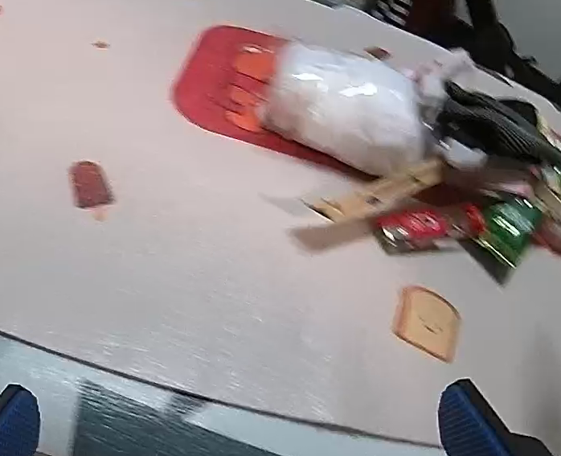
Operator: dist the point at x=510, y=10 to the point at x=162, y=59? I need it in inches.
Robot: 50.7 in
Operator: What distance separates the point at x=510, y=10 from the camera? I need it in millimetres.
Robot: 1253 mm
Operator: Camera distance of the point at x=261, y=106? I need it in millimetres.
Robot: 359 mm
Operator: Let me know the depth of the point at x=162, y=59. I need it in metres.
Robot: 0.363 m
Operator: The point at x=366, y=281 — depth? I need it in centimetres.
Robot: 27.6 cm
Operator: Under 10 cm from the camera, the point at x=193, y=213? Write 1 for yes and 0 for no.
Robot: 0
